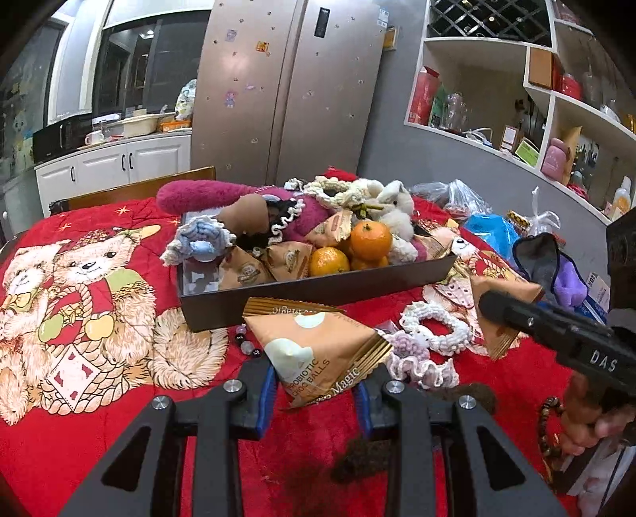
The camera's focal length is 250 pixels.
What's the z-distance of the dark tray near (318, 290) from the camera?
The dark tray near (318, 290) lies at roughly 201mm from the camera.

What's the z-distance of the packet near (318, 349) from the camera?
The packet near (318, 349) lies at roughly 87mm from the camera.

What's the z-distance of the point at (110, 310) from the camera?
The point at (110, 310) lies at roughly 163mm from the camera.

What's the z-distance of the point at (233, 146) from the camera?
The point at (233, 146) lies at roughly 999mm from the camera.

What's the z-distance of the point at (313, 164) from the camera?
The point at (313, 164) lies at roughly 1187mm from the camera.

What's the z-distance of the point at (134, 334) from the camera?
The point at (134, 334) lies at roughly 154mm from the camera.

